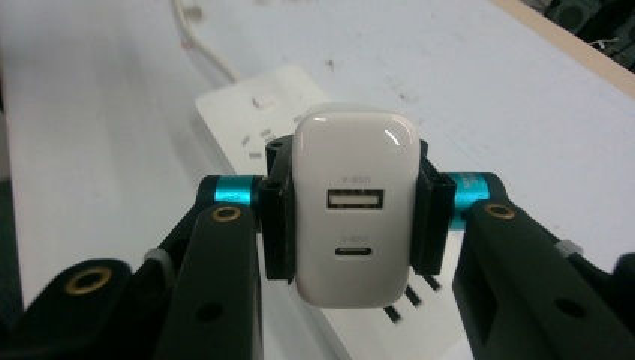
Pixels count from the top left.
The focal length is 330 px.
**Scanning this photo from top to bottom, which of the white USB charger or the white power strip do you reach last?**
The white USB charger

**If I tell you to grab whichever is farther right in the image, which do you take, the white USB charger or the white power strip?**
The white USB charger

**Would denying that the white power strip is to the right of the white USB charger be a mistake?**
No

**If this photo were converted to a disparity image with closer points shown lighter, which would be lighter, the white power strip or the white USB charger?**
The white USB charger

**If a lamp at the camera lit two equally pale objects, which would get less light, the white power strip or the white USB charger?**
The white power strip

